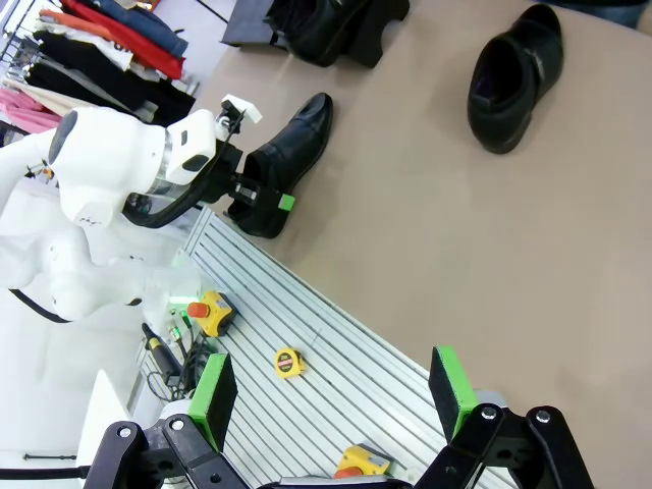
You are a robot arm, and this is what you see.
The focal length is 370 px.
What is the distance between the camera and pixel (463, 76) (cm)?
49.6 centimetres from the camera.
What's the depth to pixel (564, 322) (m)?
0.362 metres or so.
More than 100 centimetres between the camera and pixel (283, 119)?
Nope
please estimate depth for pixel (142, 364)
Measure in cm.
Approximately 100.3 centimetres.
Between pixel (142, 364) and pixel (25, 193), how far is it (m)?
~1.077 metres
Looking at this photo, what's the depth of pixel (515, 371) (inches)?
It's about 15.1 inches away.
